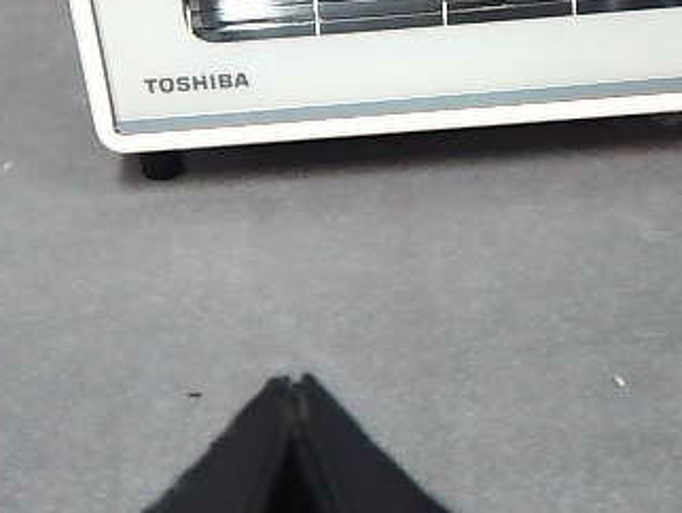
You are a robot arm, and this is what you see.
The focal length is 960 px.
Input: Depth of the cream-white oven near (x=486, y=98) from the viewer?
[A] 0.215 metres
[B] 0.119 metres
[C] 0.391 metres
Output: C
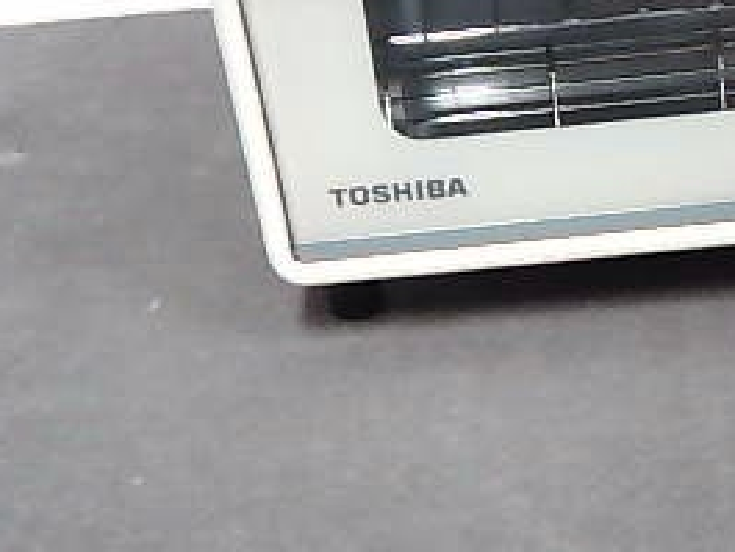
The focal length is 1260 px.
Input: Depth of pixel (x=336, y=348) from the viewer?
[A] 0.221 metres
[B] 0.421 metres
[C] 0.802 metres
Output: B
